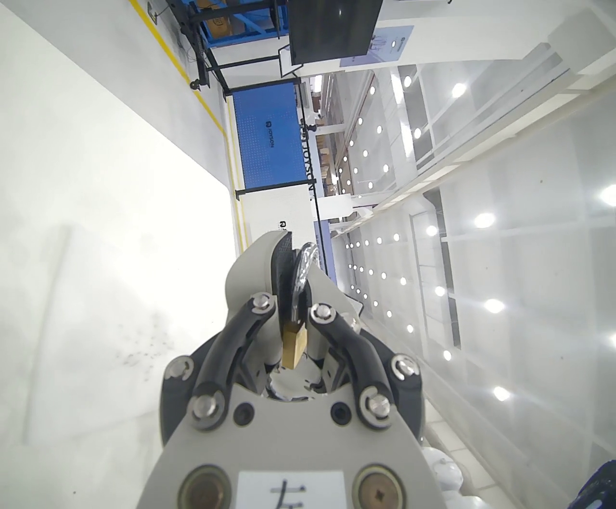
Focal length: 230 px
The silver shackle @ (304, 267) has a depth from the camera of 0.11 meters.
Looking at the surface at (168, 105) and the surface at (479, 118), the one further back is the surface at (479, 118).
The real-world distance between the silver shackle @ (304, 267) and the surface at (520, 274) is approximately 5.12 meters.
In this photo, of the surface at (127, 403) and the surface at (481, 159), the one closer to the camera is the surface at (127, 403).
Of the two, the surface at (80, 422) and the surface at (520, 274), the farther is the surface at (520, 274).
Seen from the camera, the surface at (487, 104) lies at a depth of 3.52 meters.
